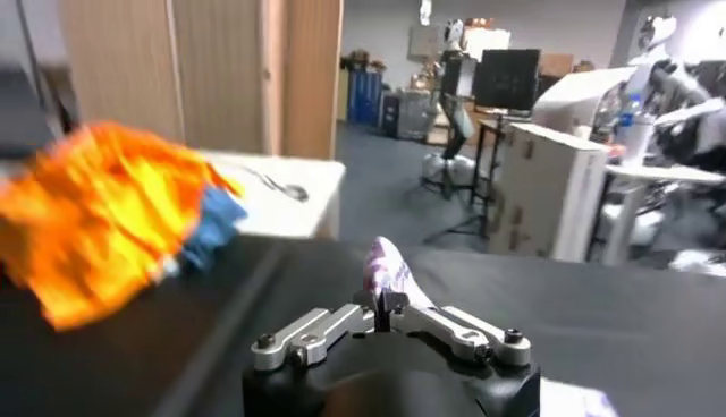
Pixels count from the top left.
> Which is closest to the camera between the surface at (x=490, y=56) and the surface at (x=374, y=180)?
The surface at (x=490, y=56).
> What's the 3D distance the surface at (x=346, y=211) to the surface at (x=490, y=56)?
1.30m.
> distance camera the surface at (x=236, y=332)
0.30m.
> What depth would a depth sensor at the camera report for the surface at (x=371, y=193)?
2.96m.
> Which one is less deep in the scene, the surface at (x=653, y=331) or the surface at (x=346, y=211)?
The surface at (x=653, y=331).
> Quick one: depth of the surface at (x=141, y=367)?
0.25m.
